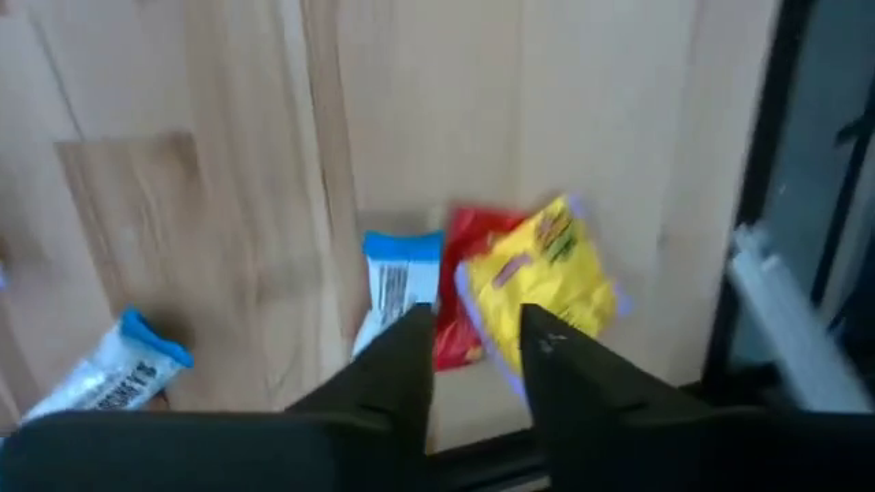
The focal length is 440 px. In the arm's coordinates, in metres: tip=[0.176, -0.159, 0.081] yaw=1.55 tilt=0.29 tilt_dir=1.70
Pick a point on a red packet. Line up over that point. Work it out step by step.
Red packet: at (453, 320)
Where the gripper would land: (409, 239)
Gap right in the image ≈ 0.022 m
Gap up in the image ≈ -0.045 m
Image right, in the arm's axes = (cos(yaw), sin(yaw)) = (cos(1.55), sin(1.55)) = (0.021, 1.000)
Image up, in the arm's axes = (-sin(yaw), cos(yaw)) = (-1.000, 0.021)
Move = gap right · image right + gap up · image up = 0.022 · (0.021, 1.000) + (-0.045) · (-1.000, 0.021) = (0.045, 0.021) m
New position = tip + move = (0.176, -0.159) + (0.045, 0.021) = (0.221, -0.138) m
Distance to move = √(0.045² + 0.021²) = 0.050 m
Lined up to begin with (within 0.02 m)? 0.050 ≥ 0.02, so no
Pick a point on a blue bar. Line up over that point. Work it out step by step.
Blue bar: at (397, 280)
Where the gripper would land: (409, 239)
Gap right in the image ≈ -0.007 m
Gap up in the image ≈ -0.015 m
Image right, in the arm's axes = (cos(yaw), sin(yaw)) = (cos(1.55), sin(1.55)) = (0.021, 1.000)
Image up, in the arm's axes = (-sin(yaw), cos(yaw)) = (-1.000, 0.021)
Move = gap right · image right + gap up · image up = -0.007 · (0.021, 1.000) + (-0.015) · (-1.000, 0.021) = (0.015, -0.007) m
New position = tip + move = (0.176, -0.159) + (0.015, -0.007) = (0.191, -0.166) m
Distance to move = √(0.015² + (-0.007)²) = 0.017 m
Lined up to begin with (within 0.02 m)? 0.017 < 0.02, so yes
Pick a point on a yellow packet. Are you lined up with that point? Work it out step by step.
Yellow packet: at (554, 280)
Where the gripper would land: (409, 239)
Gap right in the image ≈ 0.070 m
Gap up in the image ≈ -0.027 m
Image right, in the arm's axes = (cos(yaw), sin(yaw)) = (cos(1.55), sin(1.55)) = (0.021, 1.000)
Image up, in the arm's axes = (-sin(yaw), cos(yaw)) = (-1.000, 0.021)
Move = gap right · image right + gap up · image up = 0.070 · (0.021, 1.000) + (-0.027) · (-1.000, 0.021) = (0.028, 0.069) m
New position = tip + move = (0.176, -0.159) + (0.028, 0.069) = (0.204, -0.090) m
Distance to move = √(0.028² + 0.069²) = 0.074 m
Lined up (within 0.02 m)? 0.074 ≥ 0.02, so no
